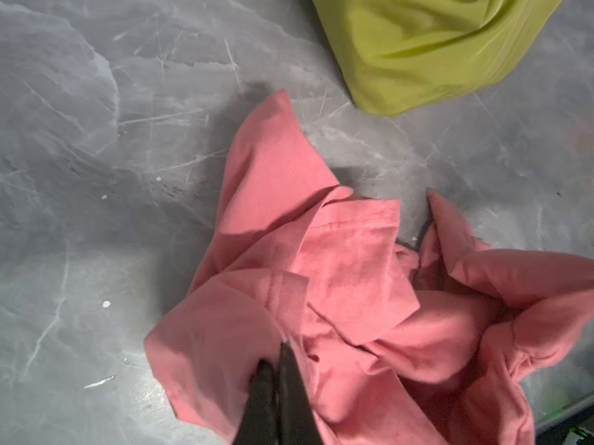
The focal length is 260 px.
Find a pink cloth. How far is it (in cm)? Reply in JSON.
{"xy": [337, 261], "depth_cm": 19.1}
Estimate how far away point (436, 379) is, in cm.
20.1
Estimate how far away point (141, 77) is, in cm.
20.7
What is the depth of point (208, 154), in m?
0.219
